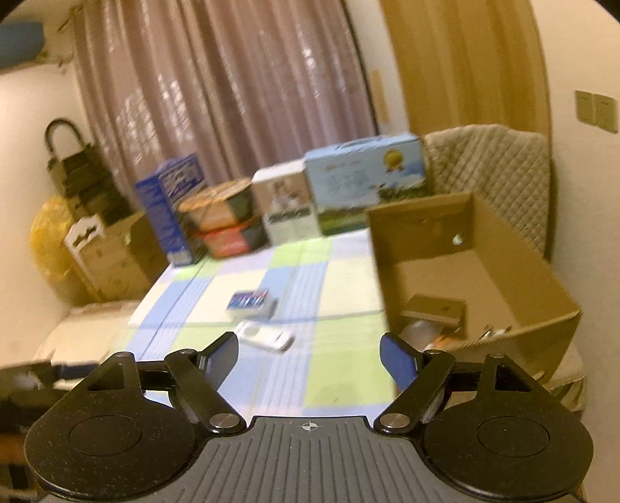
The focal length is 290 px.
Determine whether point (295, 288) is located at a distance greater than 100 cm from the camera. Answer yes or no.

No.

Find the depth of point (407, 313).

39.4 cm.

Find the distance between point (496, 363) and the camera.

7.4 cm.

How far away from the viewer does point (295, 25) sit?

111.5 cm.

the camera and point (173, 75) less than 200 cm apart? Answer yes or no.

Yes.

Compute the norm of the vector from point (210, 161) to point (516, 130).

157.3 cm.

